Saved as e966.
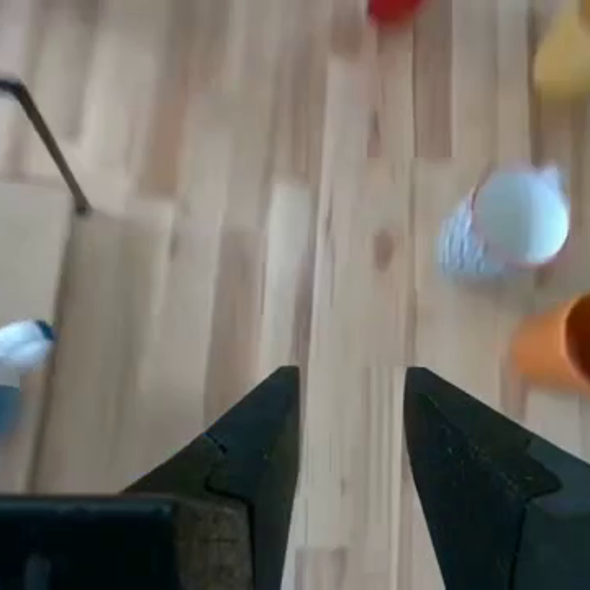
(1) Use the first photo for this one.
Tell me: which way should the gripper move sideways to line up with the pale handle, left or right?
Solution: left
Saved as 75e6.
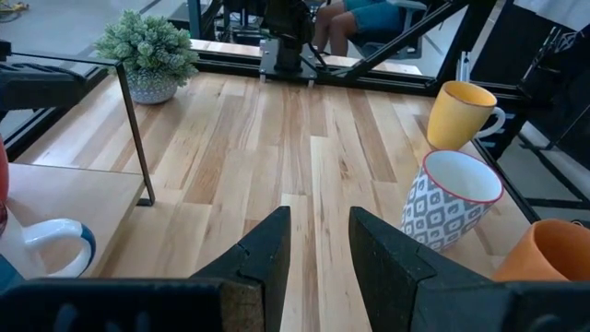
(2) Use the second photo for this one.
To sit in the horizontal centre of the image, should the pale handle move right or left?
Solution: right
